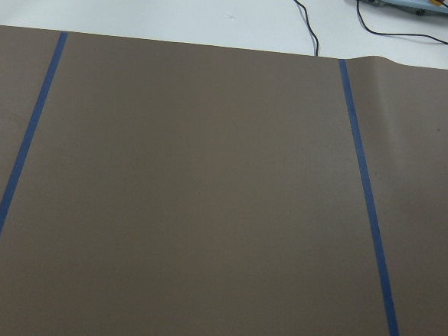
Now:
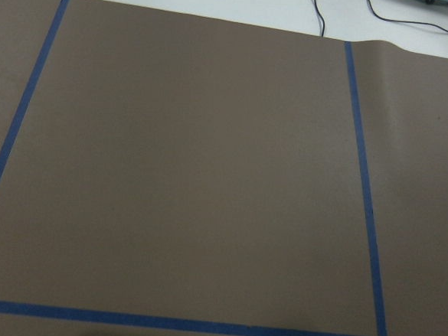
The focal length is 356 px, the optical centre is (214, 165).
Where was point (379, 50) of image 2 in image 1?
[373, 65]
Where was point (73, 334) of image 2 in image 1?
out of view
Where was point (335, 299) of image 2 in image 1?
out of view
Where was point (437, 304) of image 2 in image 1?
out of view
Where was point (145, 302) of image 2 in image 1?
out of view
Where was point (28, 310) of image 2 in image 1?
out of view
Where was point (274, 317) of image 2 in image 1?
out of view
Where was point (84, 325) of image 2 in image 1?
out of view
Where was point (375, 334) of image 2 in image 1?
out of view
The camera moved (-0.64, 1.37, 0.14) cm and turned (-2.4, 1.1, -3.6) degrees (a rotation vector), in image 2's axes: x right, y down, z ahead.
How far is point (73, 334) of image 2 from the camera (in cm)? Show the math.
Same point in image 1: out of view, so can't triangulate
Estimated depth ≈ 30.2 cm
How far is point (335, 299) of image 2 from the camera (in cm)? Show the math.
Same point in image 1: out of view, so can't triangulate
Estimated depth ≈ 34.3 cm
